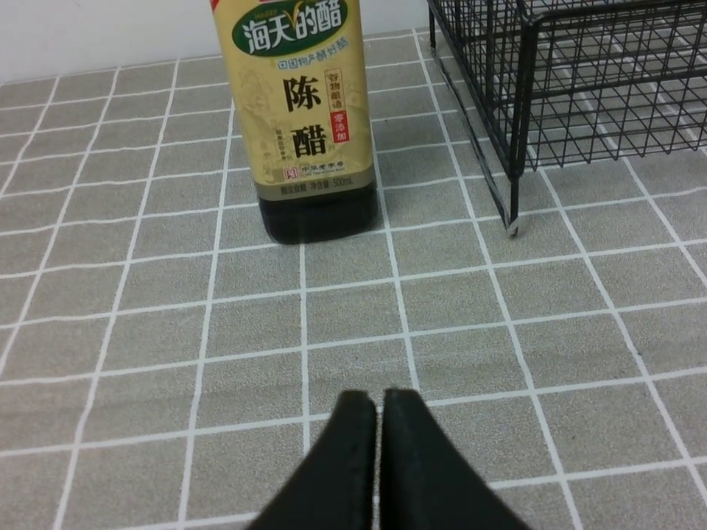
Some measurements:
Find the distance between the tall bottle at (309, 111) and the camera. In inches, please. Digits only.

12.6

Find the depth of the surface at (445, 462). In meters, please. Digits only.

0.088

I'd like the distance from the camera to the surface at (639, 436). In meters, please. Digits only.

0.260

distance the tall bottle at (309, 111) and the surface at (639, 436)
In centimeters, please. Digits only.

20.3

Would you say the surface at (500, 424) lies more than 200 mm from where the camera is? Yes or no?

Yes.

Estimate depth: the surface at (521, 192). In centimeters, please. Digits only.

38.3

